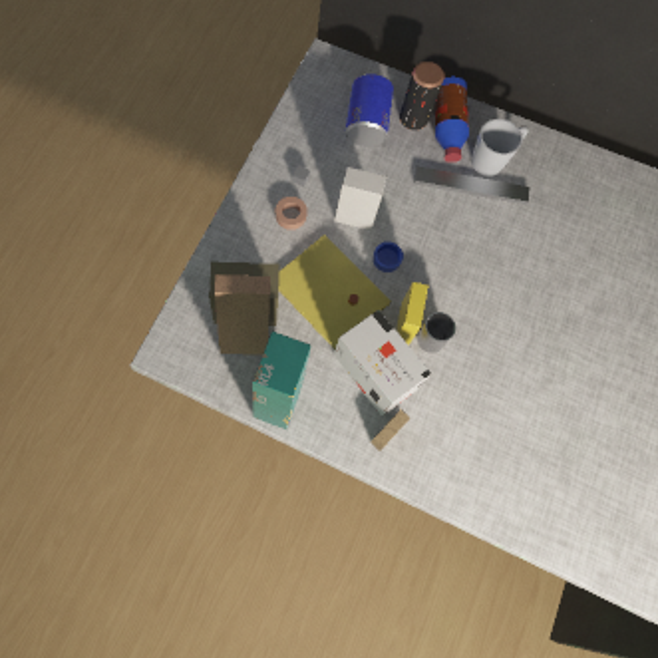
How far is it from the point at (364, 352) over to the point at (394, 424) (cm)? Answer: 11.6
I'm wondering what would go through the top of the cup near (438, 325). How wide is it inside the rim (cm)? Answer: 4.2
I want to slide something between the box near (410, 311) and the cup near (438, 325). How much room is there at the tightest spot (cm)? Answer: 1.0
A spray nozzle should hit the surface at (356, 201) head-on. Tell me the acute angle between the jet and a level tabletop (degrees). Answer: 0
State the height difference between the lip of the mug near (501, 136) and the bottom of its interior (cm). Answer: 7.8
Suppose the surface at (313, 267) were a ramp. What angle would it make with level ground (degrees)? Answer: 0
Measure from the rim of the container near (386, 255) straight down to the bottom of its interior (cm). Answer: 1.8
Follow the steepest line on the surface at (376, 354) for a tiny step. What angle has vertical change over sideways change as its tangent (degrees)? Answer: 0
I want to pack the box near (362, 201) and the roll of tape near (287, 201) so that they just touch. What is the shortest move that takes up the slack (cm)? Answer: 4.9
